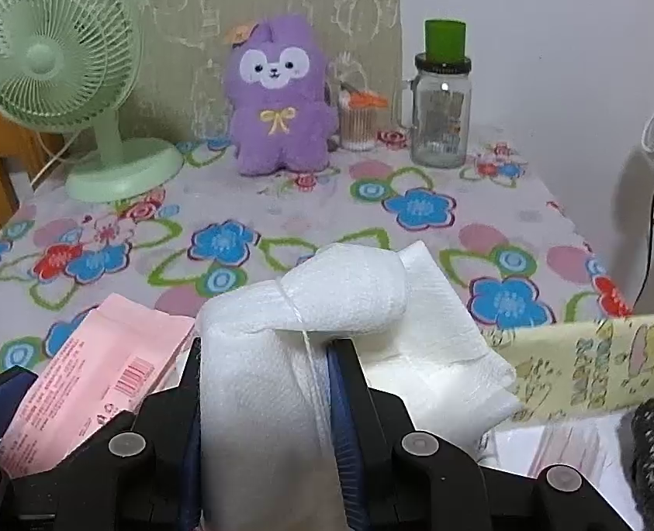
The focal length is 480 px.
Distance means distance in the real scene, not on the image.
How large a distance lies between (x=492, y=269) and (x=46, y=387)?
1.318 feet

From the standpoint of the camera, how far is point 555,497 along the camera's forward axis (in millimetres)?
68

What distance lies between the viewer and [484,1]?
60.5cm

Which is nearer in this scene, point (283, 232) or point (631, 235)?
point (283, 232)

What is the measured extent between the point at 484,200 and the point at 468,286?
6.41 inches

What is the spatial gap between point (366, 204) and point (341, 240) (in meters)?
0.077

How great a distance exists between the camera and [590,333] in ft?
0.794

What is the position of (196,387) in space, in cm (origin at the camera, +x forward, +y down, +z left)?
(9.7, 2.6, 2.7)

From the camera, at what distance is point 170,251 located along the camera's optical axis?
482 millimetres

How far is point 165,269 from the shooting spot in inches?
18.04

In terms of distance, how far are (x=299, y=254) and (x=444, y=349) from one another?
0.352m

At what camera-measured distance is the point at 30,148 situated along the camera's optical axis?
2.198 ft

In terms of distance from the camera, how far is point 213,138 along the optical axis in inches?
28.47

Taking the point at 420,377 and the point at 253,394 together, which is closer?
the point at 253,394

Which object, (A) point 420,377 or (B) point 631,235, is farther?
(B) point 631,235

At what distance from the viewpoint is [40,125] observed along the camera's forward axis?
487 mm

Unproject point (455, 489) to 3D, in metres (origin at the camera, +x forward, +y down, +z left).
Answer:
(0.071, 0.037, -0.022)

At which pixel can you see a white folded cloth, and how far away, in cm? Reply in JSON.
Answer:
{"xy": [276, 401], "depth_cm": 9.4}
